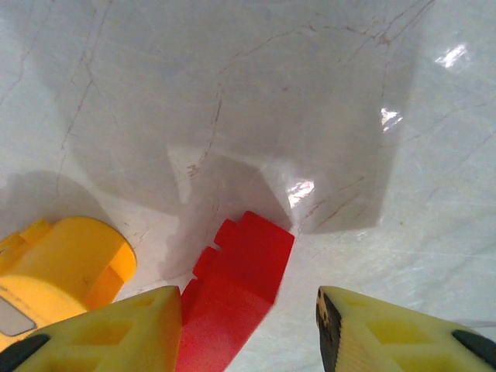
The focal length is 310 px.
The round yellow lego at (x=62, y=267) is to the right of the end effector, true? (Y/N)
N
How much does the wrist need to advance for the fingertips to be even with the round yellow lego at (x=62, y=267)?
Looks like 1.1 cm.
